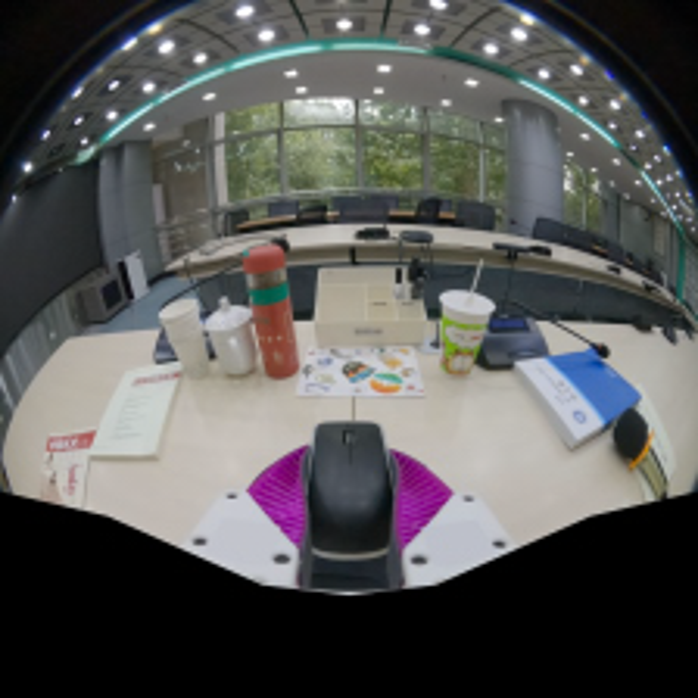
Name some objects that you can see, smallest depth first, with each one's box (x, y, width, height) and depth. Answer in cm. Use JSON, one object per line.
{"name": "white paper booklet", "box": [90, 361, 91, 97], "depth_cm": 35.1}
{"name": "red thermos bottle", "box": [243, 243, 56, 134], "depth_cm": 36.9}
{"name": "white paper cup", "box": [439, 290, 56, 87], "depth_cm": 37.9}
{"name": "white paper cup", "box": [159, 299, 44, 41], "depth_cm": 40.6}
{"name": "white ceramic mug", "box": [206, 299, 50, 75], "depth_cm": 41.4}
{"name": "white paper cup", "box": [171, 333, 38, 47], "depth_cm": 44.4}
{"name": "colorful printed card", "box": [296, 346, 128, 53], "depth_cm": 47.9}
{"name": "beige desk organizer", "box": [315, 268, 112, 78], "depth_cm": 55.4}

